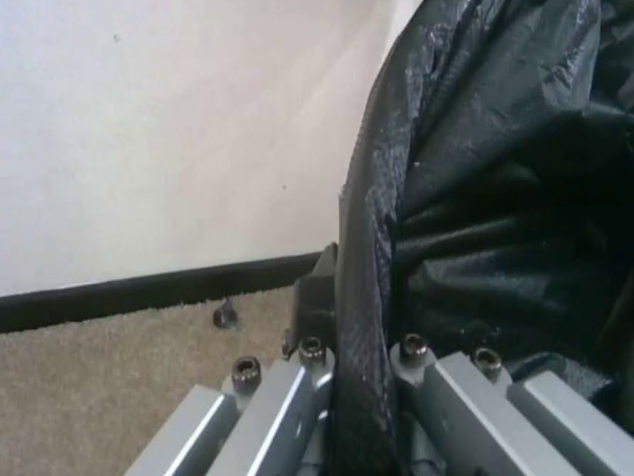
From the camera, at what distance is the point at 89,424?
46.1cm

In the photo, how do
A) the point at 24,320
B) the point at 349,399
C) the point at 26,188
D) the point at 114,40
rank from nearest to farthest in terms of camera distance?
the point at 349,399 < the point at 114,40 < the point at 26,188 < the point at 24,320

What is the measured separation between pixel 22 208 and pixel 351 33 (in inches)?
17.20

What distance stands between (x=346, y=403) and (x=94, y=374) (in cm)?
53.3

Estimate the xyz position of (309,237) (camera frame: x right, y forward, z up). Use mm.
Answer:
(-14, 601, 1)

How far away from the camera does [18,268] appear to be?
0.47 m

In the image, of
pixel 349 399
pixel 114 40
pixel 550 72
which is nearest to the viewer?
pixel 349 399

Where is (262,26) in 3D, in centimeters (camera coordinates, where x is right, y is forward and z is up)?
(-6.2, 38.8, 17.8)

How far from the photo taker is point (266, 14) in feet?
1.25

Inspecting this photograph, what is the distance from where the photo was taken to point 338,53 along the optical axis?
17.04 inches

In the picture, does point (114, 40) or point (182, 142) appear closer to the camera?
point (114, 40)

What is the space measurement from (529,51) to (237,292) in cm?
53.6

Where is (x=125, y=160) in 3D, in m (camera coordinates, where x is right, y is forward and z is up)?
(-0.238, 0.428, 0.072)

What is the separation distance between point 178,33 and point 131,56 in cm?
5.3

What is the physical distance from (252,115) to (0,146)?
276mm

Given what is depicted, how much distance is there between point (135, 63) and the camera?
0.37 m

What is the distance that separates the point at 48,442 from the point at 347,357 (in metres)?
0.52

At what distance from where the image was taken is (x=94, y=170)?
0.42 m

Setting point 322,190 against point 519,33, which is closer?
point 519,33

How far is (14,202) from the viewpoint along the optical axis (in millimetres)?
416

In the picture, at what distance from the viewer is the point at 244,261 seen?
58.4cm

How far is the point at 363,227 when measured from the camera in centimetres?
10.5
